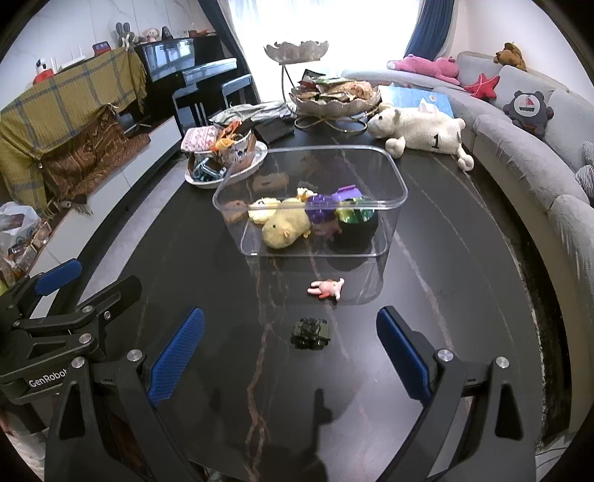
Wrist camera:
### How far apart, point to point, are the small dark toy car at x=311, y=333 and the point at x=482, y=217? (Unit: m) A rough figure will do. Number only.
0.38

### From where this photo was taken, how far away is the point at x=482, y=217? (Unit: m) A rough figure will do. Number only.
0.31

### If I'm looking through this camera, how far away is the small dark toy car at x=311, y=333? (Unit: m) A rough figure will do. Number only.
0.22

